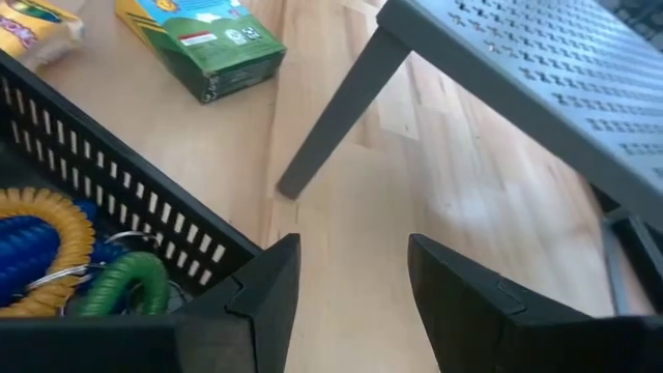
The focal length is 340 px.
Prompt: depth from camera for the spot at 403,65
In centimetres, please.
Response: 36.5cm

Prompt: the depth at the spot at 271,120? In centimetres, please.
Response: 24.4cm

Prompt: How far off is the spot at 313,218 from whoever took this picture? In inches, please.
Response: 8.5in

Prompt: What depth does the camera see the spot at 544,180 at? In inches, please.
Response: 14.3in

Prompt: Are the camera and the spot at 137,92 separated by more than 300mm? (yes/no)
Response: No

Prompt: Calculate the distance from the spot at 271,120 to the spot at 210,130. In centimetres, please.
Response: 4.5cm

